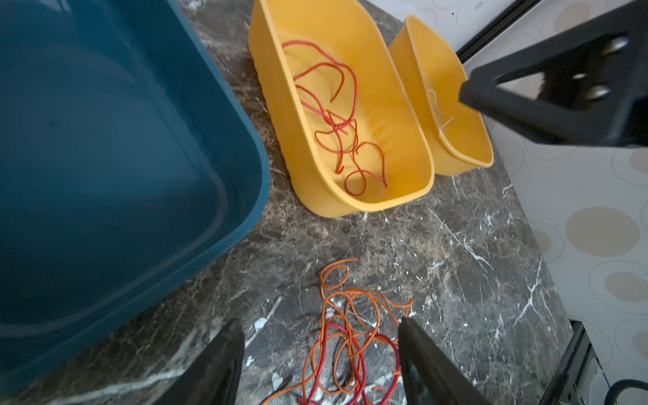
* **the deep blue plastic tub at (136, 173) lateral side vs the fingertips:** Left
* **the yellow plastic tray at (336, 24) lateral position vs fingertips:** Right by 24 mm
* **the yellow plastic tray at (336, 24) forward offset from the fingertips along the gripper's pointing direction:** 292 mm
